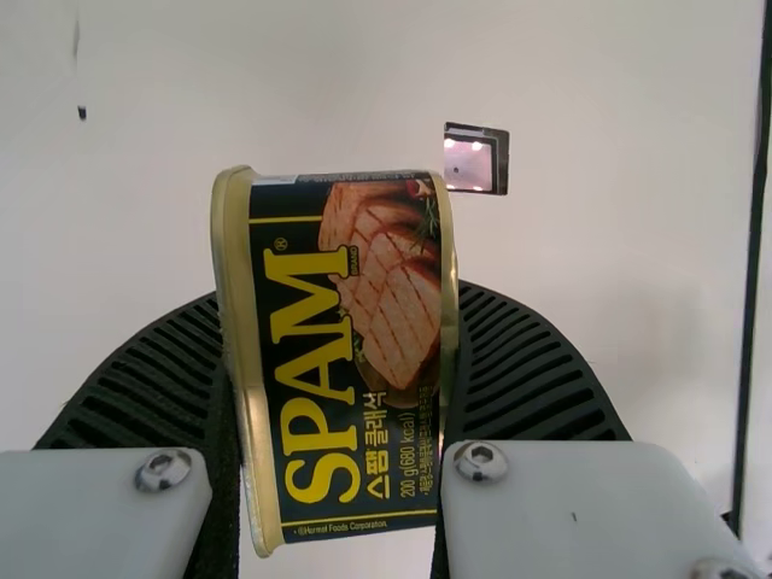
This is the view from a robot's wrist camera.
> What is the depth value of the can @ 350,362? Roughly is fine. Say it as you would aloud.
ten centimetres
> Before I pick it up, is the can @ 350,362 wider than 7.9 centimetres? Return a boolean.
false
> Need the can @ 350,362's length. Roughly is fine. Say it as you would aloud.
eight centimetres
